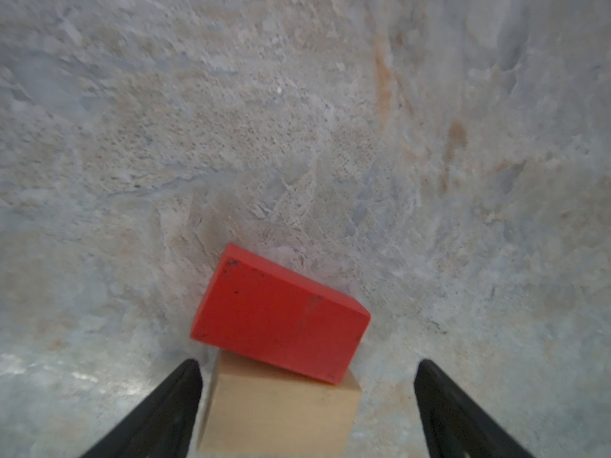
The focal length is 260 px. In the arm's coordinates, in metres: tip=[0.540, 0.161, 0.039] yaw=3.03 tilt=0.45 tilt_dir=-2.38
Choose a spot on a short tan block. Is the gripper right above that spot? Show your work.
Short tan block: pixel (274, 412)
Spot straight below the gripper: (307, 363)
Offset right in the picture: about -0.013 m
Offset up in the picture: about -0.018 m
Picture right, in the arm's axes = (cos(yaw), sin(yaw)) = (cos(3.03), sin(3.03)) = (-0.994, 0.111)
Picture up, in the arm's axes = (-sin(yaw), cos(yaw)) = (-0.111, -0.994)
Move = offset right * picture right + offset up * picture up = -0.013 * (-0.994, 0.111) + (-0.018) * (-0.111, -0.994) = (0.015, 0.016) m
Target = tip + move = (0.540, 0.161) + (0.015, 0.016) = (0.555, 0.177) m
Length of the move = sqrt(0.015^2 + 0.016^2) = 0.022 m
Lined up (within 0.02 m)? 0.022 >= 0.02, so no
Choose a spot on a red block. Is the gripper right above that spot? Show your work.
Red block: pixel (269, 315)
Spot straight below the gripper: (307, 363)
Offset right in the picture: about -0.014 m
Offset up in the picture: about 0.022 m
Picture right, in the arm's axes = (cos(yaw), sin(yaw)) = (cos(3.03), sin(3.03)) = (-0.994, 0.111)
Picture up, in the arm's axes = (-sin(yaw), cos(yaw)) = (-0.111, -0.994)
Move = offset right * picture right + offset up * picture up = -0.014 * (-0.994, 0.111) + 0.022 * (-0.111, -0.994) = (0.011, -0.023) m
Target = tip + move = (0.540, 0.161) + (0.011, -0.023) = (0.551, 0.138) m
Length of the move = sqrt(0.011^2 + (-0.023)^2) = 0.025 m
Lined up (within 0.02 m)? 0.025 >= 0.02, so no
